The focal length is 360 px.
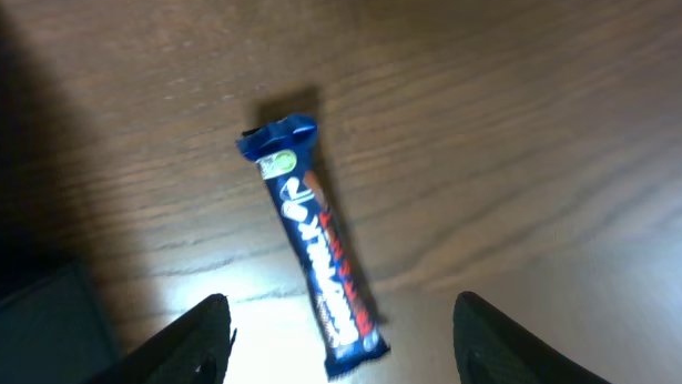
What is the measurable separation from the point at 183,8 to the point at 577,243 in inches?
10.08

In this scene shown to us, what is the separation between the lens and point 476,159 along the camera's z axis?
20.2 cm

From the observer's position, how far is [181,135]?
0.616ft

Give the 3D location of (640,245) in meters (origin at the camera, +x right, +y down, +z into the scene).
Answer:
(0.184, 0.033, 0.221)

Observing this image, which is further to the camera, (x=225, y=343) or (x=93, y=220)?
(x=93, y=220)

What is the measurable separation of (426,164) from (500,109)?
0.050 m

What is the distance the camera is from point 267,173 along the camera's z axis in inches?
6.82

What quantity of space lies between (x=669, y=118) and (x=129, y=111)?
0.979 ft

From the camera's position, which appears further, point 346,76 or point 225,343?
point 346,76

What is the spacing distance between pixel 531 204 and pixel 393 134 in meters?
0.093

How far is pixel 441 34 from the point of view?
0.615 ft

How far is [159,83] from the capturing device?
0.182m

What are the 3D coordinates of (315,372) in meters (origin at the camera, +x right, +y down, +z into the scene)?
(-0.016, 0.112, 0.222)

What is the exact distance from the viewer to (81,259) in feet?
0.646

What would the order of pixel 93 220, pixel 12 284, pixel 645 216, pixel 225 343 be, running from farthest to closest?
1. pixel 645 216
2. pixel 93 220
3. pixel 12 284
4. pixel 225 343

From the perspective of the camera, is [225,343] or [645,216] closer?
[225,343]

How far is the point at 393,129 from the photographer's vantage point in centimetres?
19.6

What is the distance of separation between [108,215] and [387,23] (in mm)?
181

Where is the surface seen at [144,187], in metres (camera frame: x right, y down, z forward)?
(-0.106, -0.003, 0.192)

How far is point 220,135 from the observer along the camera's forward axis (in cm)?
18.9

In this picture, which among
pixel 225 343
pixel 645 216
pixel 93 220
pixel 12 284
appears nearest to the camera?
pixel 225 343

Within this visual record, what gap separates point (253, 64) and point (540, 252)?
7.75 inches

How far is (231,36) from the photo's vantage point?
0.590ft
